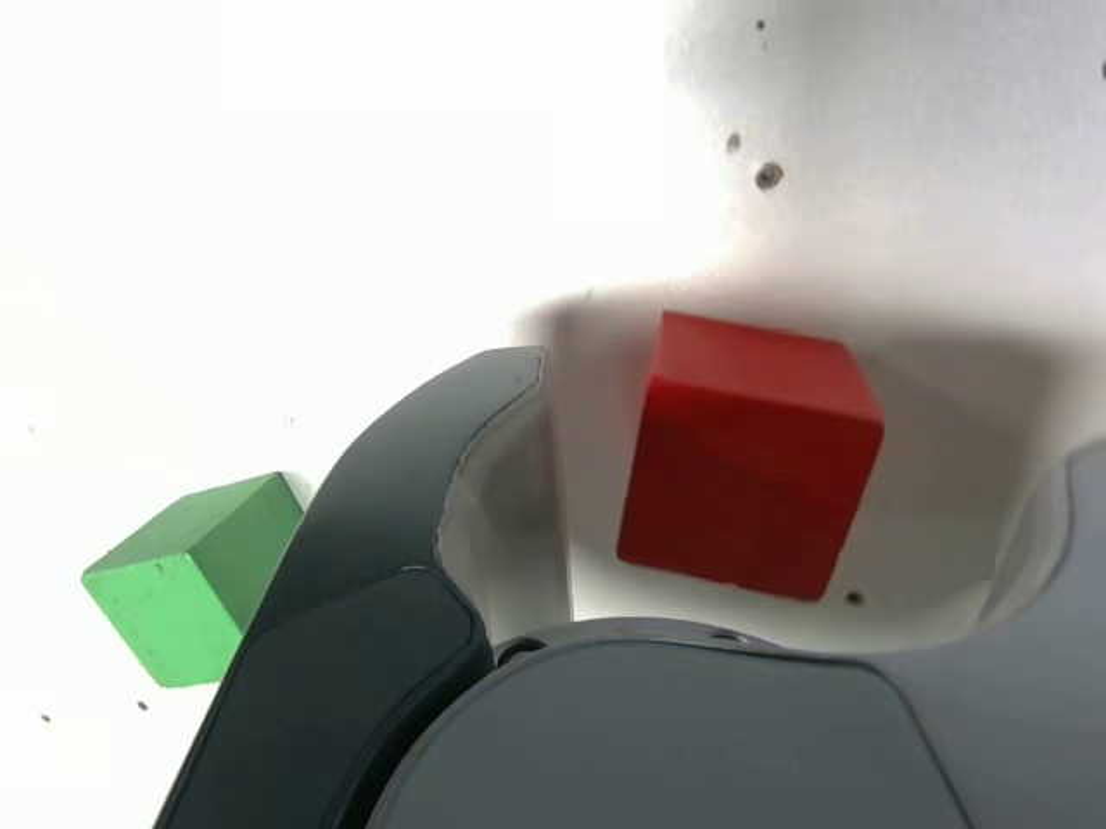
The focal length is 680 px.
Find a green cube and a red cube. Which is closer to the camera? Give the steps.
Green cube: at (189, 581), depth ≈ 16.5 cm
Red cube: at (752, 458), depth ≈ 11.5 cm
Comparison: 11.5 < 16.5
Closer to the camera: red cube
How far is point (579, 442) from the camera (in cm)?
16.9
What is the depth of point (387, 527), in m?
0.080
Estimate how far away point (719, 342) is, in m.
0.135
